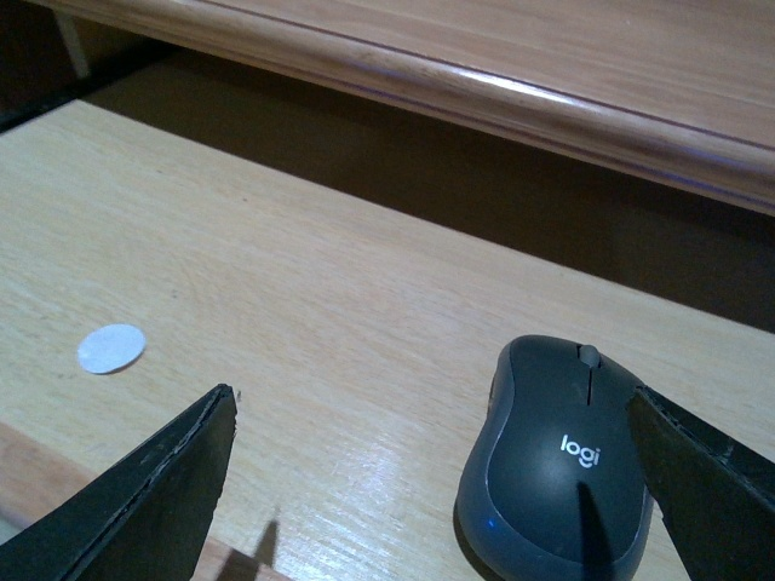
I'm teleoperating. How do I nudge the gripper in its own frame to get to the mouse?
Right: 4.1 cm / down: 4.4 cm / forward: 1.9 cm
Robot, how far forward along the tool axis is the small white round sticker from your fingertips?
8.0 cm
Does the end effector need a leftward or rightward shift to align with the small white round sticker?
Left
